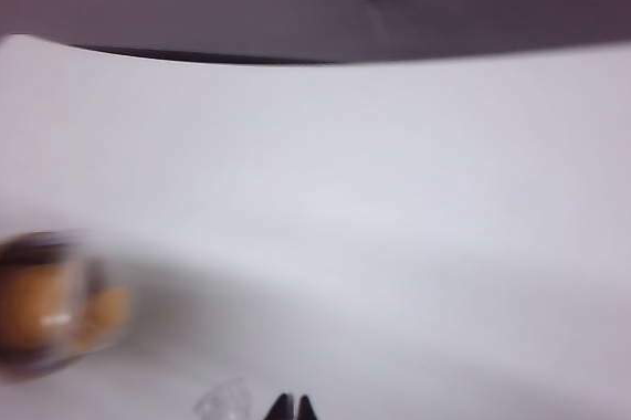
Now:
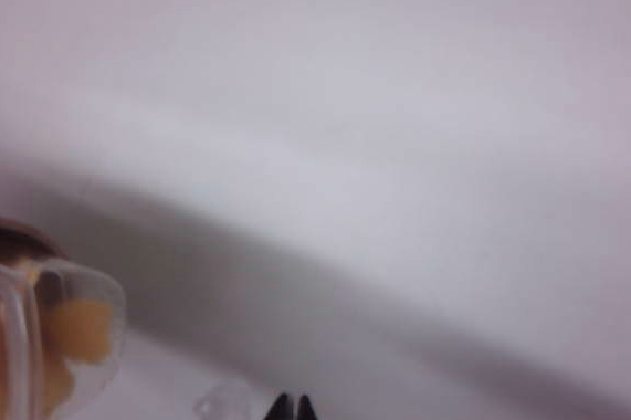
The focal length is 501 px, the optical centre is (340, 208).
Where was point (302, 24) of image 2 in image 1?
[290, 194]
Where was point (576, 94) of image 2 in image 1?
[482, 245]
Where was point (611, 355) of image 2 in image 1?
out of view
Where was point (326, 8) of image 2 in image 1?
[308, 183]
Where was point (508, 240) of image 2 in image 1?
[443, 356]
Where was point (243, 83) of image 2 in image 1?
[247, 237]
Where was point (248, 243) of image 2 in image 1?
[248, 364]
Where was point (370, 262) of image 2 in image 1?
[342, 377]
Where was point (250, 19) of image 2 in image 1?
[253, 190]
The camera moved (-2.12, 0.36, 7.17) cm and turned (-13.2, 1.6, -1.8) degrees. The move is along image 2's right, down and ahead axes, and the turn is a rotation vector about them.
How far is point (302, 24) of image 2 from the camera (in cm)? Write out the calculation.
In image 1: (290, 194)
Lens distortion: small
Without the rotation = (290, 194) rotated by (13.2, -1.6, 1.8) degrees = (276, 74)
Disparity in y = 74 - 24 = 50 px
Pixels from centre = 74 - 208 = -134 px
Depth = (focal length * move down - pixels from centre * move ahead) / disparity = (501 * 0.36 - (-134) * 7.17) / 50 = (180.36 - (-960.78)) / 50 = 1141.14 / 50 = 22.8 cm
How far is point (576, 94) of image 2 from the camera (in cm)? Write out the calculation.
In image 1: (482, 245)
Lens distortion: small
Without the rotation = (482, 245) rotated by (13.2, -1.6, 1.8) degrees = (469, 133)
Disparity in x = 469 - 576 = -107 px
Pixels from centre = 469 - 340 = 129 px
Depth = (focal length * move right - pixels from centre * move ahead) / disparity = (501 * (-2.12) - 129 * 7.17) / (-107) = (-1062.12 - 924.93) / (-107) = -1987.05 / (-107) = 18.6 cm
